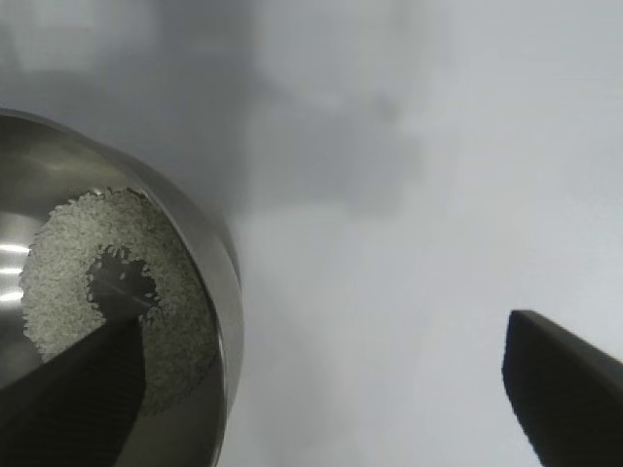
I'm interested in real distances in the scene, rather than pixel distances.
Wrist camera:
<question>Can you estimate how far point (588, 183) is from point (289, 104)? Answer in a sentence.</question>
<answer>Taking depth into account, point (289, 104) and point (588, 183) are 0.153 metres apart.</answer>
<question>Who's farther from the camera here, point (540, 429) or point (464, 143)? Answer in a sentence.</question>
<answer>Checking point (540, 429) against point (464, 143), the farther from the camera turns out to be point (464, 143).</answer>
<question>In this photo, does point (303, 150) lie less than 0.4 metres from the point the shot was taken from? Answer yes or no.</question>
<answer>Yes.</answer>
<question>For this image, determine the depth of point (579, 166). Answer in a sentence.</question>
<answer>From the viewpoint of this photo, point (579, 166) is 0.241 metres away.</answer>
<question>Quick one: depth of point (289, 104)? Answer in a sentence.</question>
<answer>Point (289, 104) is at a depth of 0.267 metres.</answer>
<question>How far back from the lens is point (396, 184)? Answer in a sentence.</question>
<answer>From the viewpoint of this photo, point (396, 184) is 0.258 metres away.</answer>
